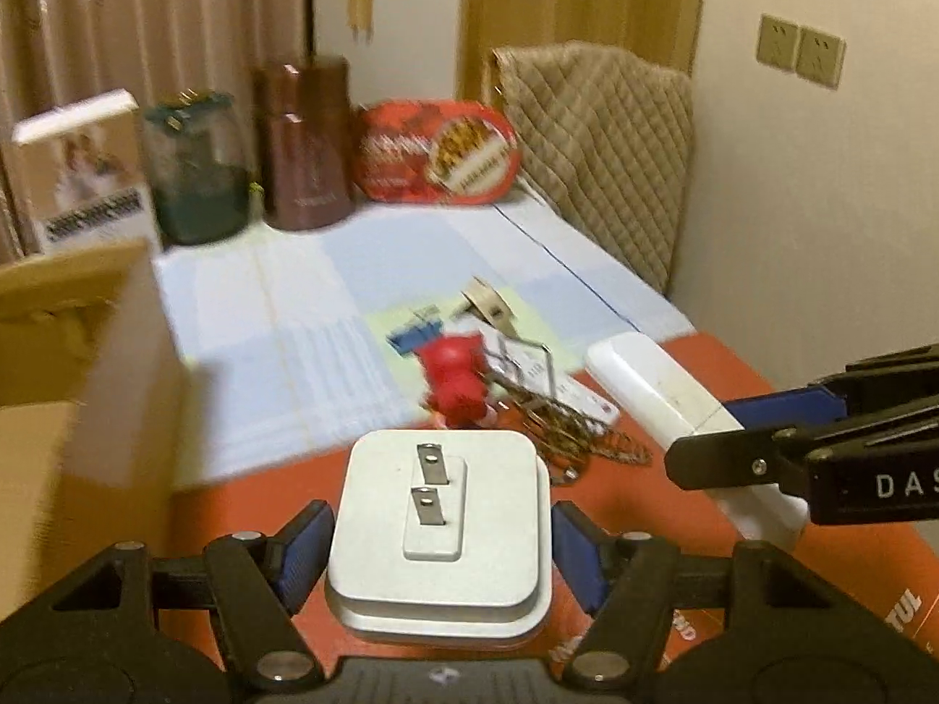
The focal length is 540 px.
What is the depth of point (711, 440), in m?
0.164
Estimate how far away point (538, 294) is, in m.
0.506
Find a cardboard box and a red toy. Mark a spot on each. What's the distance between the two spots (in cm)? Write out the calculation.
Cardboard box: at (33, 382), depth: about 34.4 cm
Red toy: at (451, 359), depth: about 37.0 cm
Difference in the image plane: about 33.8 cm
Depth difference = 37.0 - 34.4 = 2.6 cm
Straight-line distance = sqrt(difference in the image plane^2 + depth difference^2) = sqrt(33.8^2 + 2.6^2) = 33.9 cm
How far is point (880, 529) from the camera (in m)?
0.297
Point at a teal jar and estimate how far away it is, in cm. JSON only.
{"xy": [194, 153], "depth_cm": 49.3}
